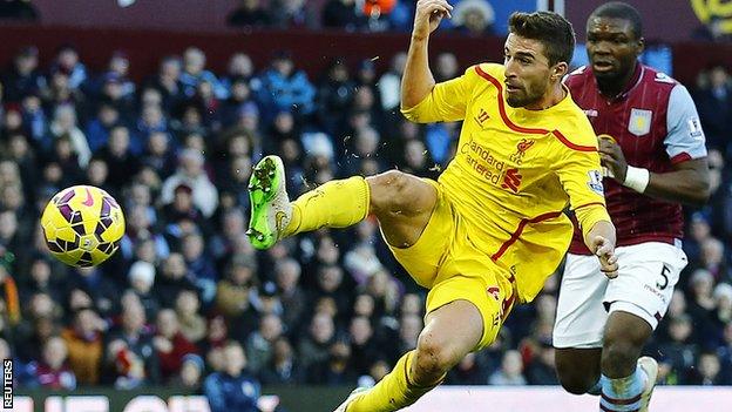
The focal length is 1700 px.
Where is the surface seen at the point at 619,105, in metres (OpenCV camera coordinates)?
(1.42, -0.56, 9.55)

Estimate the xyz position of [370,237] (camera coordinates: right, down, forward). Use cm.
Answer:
(4, 27, 1458)

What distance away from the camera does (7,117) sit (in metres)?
14.6

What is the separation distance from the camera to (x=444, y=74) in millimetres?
15812

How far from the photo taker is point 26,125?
14.6 m

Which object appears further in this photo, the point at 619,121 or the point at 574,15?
the point at 574,15

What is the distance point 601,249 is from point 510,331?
6788 millimetres

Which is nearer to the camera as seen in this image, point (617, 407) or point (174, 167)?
point (617, 407)

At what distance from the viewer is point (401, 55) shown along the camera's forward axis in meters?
16.0

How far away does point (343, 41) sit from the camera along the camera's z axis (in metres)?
16.2

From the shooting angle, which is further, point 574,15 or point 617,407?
point 574,15

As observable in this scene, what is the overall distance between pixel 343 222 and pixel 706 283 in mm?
7413

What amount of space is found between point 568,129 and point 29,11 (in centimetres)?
855

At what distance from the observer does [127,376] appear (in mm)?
13000

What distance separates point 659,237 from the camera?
9578mm

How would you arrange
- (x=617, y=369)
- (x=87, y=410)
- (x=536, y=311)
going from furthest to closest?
1. (x=536, y=311)
2. (x=87, y=410)
3. (x=617, y=369)

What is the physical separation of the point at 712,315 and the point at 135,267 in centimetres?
505

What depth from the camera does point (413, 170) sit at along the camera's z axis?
15.1m

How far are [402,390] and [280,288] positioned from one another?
563 cm

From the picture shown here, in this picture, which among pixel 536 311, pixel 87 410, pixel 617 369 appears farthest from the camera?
pixel 536 311

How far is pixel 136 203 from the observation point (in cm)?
1417

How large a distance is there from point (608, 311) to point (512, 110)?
1510mm

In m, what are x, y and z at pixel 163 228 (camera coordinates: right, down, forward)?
(-1.68, 0.19, 14.16)
